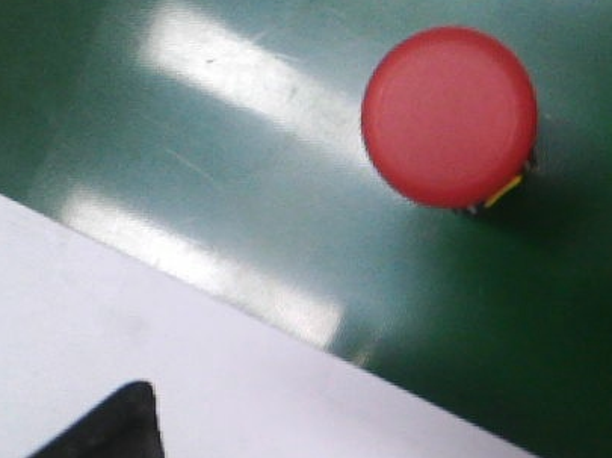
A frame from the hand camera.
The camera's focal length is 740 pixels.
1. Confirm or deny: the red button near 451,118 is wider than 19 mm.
yes
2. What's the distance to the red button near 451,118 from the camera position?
12.3 cm
